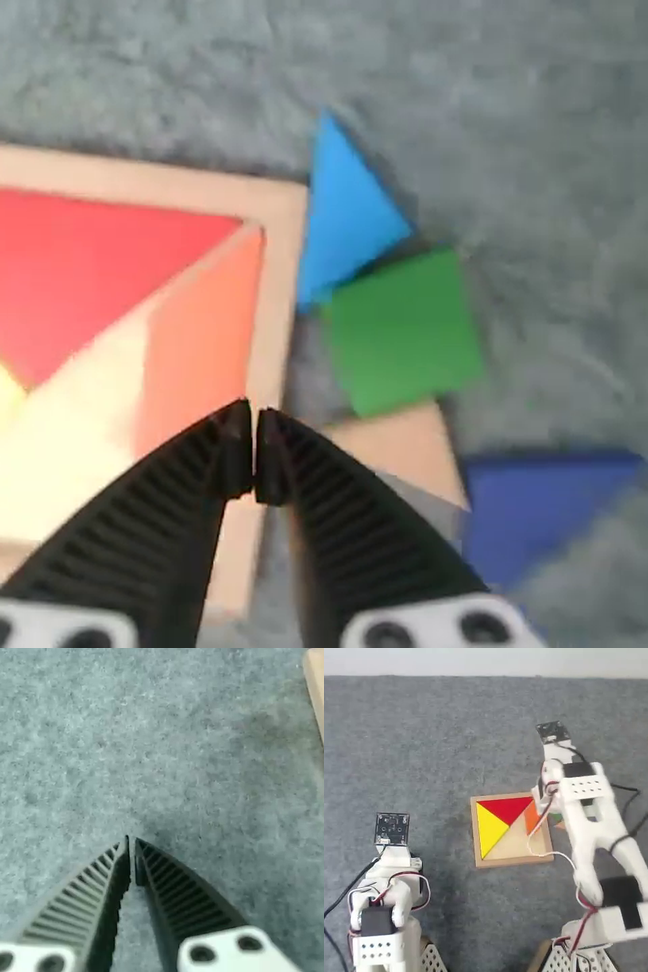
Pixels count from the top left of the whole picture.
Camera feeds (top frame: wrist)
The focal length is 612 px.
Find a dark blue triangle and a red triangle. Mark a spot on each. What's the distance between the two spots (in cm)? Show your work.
Dark blue triangle: at (540, 501), depth ≈ 17.2 cm
Red triangle: at (45, 269), depth ≈ 15.1 cm
Offset in the image plane ≈ 14.5 cm
Depth offset = 17.2 − 15.1 = 2.1 cm
Straight-line distance = √(offset in the image plane² + depth offset²) = √(14.5² + 2.1²) = 14.7 cm
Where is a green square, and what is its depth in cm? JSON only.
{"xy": [402, 331], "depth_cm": 15.7}
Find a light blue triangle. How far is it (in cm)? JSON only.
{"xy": [347, 216], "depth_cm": 15.0}
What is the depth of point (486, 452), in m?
0.173
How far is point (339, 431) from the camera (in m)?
0.168
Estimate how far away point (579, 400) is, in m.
0.168
